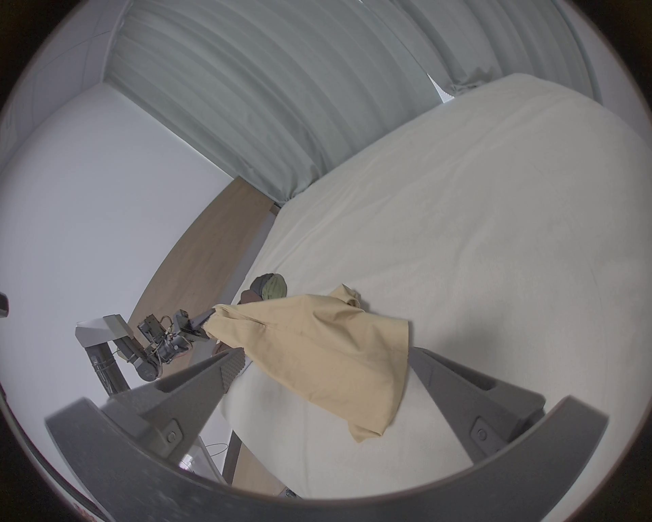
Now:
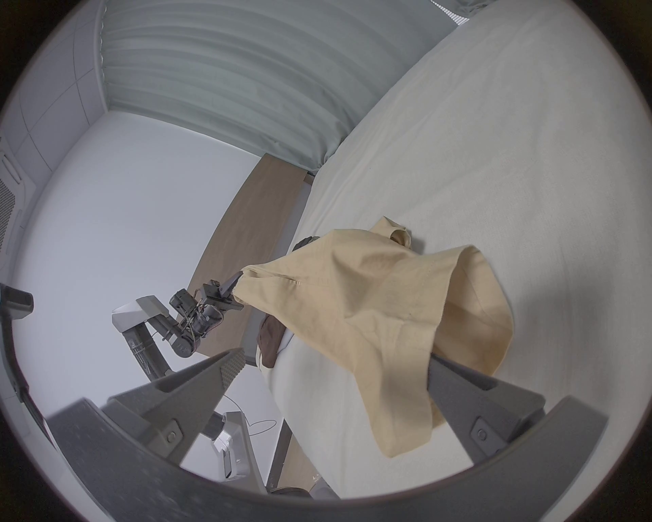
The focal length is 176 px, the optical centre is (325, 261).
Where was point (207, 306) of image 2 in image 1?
[177, 336]
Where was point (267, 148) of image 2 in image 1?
[241, 171]
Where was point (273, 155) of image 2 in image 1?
[245, 180]
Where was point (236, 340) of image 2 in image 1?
[184, 362]
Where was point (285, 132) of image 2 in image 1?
[261, 161]
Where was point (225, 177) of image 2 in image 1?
[194, 191]
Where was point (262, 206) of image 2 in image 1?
[225, 229]
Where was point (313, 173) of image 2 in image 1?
[279, 205]
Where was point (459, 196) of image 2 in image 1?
[398, 278]
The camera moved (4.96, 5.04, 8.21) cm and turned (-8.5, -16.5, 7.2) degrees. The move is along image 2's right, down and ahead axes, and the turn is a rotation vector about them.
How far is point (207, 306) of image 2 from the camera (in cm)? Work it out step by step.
In image 1: (177, 336)
Lens distortion: too large to triangulate
Estimated depth ≈ 35.0 cm
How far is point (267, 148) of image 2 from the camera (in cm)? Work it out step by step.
In image 1: (241, 171)
Lens distortion: too large to triangulate
Estimated depth ≈ 123.3 cm
